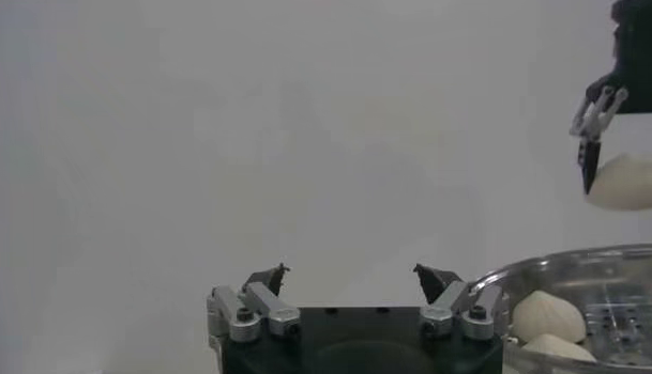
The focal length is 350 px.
Operator: Quick one: depth of the steamer at (588,271)? Reply in plain English.
Robot: I'd estimate 439 mm.
Operator: Measure the straight-line distance from pixel (335,46) to pixel (54,337). Reply in plain English.
Robot: About 771 mm.
Operator: Between the steamer at (588,271) and pixel (9,125), how far is it? Reply in plain English.
Robot: I'd say 961 mm.
Operator: So how far away from us is pixel (348,195) in this picture? Reply in plain English.
Robot: Around 675 mm.
Operator: depth of pixel (72,304)
Reply in plain English.
Robot: It's 671 mm away.
Operator: Estimate how far from the lens pixel (54,337) is. Reply in plain English.
Robot: The depth is 674 mm.
